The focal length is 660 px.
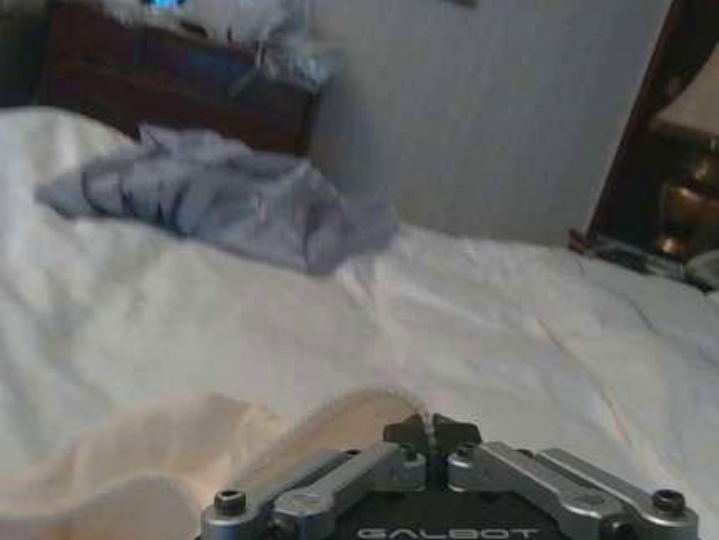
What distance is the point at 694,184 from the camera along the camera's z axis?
2.189 m

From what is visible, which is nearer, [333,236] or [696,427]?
[696,427]

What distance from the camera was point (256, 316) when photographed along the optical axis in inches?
28.11

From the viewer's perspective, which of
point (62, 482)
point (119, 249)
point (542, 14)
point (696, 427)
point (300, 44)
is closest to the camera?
point (62, 482)

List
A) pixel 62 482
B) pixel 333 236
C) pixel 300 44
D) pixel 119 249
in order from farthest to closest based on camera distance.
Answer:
1. pixel 300 44
2. pixel 333 236
3. pixel 119 249
4. pixel 62 482

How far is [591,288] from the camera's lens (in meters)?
1.102

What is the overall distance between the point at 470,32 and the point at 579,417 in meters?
2.974

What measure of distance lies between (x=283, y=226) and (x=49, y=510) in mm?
740

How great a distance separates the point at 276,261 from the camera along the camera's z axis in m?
0.929

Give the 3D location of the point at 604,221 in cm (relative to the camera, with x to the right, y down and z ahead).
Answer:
(130.4, -25.8, 342.8)

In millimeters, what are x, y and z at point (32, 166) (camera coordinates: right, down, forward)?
(-517, -164, 1065)

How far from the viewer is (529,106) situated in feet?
11.160

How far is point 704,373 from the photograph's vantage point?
2.526 feet

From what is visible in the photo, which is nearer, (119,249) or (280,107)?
(119,249)

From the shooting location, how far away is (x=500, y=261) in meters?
1.416

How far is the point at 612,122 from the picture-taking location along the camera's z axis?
3.429m

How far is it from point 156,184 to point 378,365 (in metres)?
0.435

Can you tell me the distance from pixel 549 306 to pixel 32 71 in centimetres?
298.0

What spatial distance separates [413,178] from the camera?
3.500m

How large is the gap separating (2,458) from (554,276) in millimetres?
964

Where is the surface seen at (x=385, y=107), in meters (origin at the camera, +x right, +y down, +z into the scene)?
(0.136, -0.835, 3.396)

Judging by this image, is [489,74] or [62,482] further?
[489,74]

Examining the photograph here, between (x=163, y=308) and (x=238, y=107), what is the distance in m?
2.352
